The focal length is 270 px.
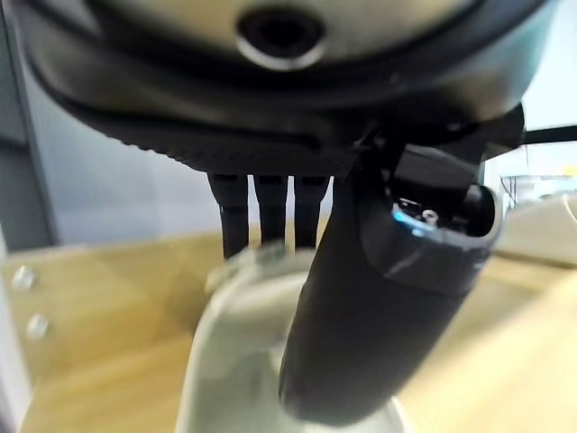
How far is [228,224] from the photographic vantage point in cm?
15.2

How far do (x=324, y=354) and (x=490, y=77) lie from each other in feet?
0.231

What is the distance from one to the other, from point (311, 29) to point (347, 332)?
0.060m

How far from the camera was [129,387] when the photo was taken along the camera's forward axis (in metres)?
0.156

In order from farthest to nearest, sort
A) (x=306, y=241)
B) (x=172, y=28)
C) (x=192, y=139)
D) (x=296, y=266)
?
1. (x=306, y=241)
2. (x=296, y=266)
3. (x=192, y=139)
4. (x=172, y=28)

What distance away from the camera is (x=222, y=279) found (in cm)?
12.3

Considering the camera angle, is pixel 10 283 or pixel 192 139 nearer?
pixel 192 139

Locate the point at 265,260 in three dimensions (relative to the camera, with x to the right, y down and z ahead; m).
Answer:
(-0.017, 0.015, 0.125)

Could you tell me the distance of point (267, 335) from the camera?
0.370 feet

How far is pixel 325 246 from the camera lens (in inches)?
2.54

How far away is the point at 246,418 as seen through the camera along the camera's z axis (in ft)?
0.406

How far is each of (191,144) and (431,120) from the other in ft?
0.175

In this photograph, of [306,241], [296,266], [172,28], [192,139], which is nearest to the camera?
[172,28]

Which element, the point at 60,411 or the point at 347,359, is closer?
the point at 347,359

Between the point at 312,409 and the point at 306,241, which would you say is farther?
the point at 306,241

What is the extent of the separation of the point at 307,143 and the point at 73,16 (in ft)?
0.145

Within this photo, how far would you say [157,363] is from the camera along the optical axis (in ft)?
0.569

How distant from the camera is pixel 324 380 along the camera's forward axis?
7.3cm

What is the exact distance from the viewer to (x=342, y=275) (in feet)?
0.199

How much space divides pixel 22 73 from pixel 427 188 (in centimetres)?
25.9

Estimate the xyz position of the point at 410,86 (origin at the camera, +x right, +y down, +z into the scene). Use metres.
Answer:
(0.019, -0.025, 0.049)

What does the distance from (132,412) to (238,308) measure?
0.299ft

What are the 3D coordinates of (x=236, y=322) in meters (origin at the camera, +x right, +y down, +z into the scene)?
(-0.026, 0.038, 0.110)
